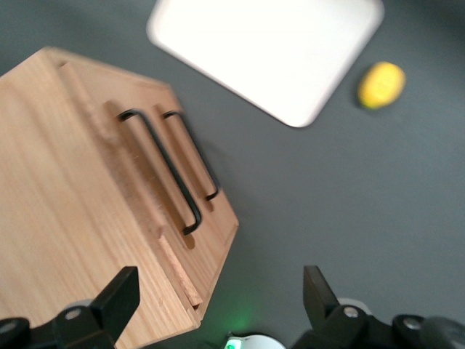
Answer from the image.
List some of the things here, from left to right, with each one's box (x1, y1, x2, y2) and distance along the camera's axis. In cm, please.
wooden drawer cabinet: [0, 48, 238, 348], 28.7 cm
white device: [147, 0, 384, 127], 54.7 cm
yellow lemon: [358, 62, 405, 109], 49.3 cm

